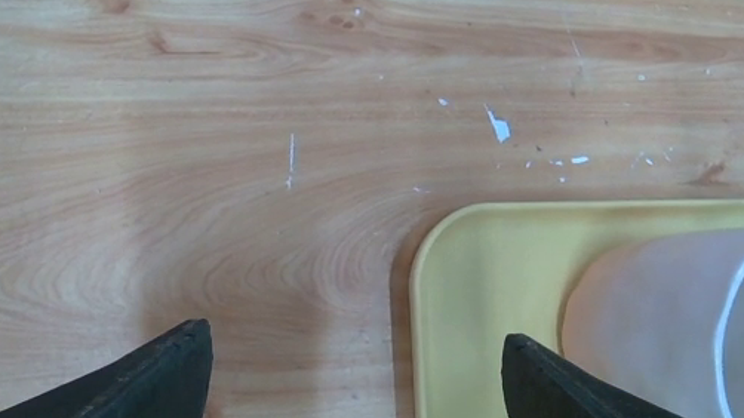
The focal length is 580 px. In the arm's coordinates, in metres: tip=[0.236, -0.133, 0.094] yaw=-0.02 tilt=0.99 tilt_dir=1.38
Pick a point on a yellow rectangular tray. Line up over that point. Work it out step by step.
Yellow rectangular tray: pixel (494, 273)
Where the gripper would land: (304, 335)
Gap right in the picture ≈ 0.080 m
Gap up in the picture ≈ 0.028 m
Picture right, in the arm's axes = (cos(yaw), sin(yaw)) = (cos(-0.02), sin(-0.02)) = (1.000, -0.020)
Picture up, in the arm's axes = (-sin(yaw), cos(yaw)) = (0.020, 1.000)
Move = gap right · picture right + gap up · picture up = 0.080 · (1.000, -0.020) + 0.028 · (0.020, 1.000) = (0.081, 0.026) m
Goal = tip + move = (0.236, -0.133) + (0.081, 0.026) = (0.317, -0.107) m
Length of the move = √(0.081² + 0.026²) = 0.085 m
Already lined up (within 0.02 m)? 0.085 ≥ 0.02, so no
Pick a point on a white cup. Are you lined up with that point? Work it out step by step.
White cup: pixel (701, 323)
Where the gripper would land: (304, 335)
Gap right in the picture ≈ 0.112 m
Gap up in the picture ≈ 0.007 m
Picture right, in the arm's axes = (cos(yaw), sin(yaw)) = (cos(-0.02), sin(-0.02)) = (1.000, -0.020)
Picture up, in the arm's axes = (-sin(yaw), cos(yaw)) = (0.020, 1.000)
Move = gap right · picture right + gap up · picture up = 0.112 · (1.000, -0.020) + 0.007 · (0.020, 1.000) = (0.112, 0.005) m
Goal = tip + move = (0.236, -0.133) + (0.112, 0.005) = (0.348, -0.128) m
Length of the move = √(0.112² + 0.005²) = 0.112 m
Lined up (within 0.02 m)? 0.112 ≥ 0.02, so no
